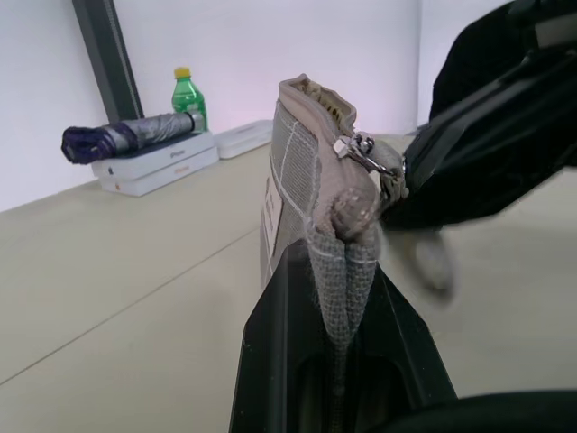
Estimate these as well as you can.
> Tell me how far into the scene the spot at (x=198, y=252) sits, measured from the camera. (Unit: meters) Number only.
0.350
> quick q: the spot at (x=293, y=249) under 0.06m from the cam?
No
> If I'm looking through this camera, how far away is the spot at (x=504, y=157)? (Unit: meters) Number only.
0.088
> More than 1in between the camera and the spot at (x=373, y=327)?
Yes
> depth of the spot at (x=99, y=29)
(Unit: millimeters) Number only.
798
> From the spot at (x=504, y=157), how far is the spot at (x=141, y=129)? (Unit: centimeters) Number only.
53.6
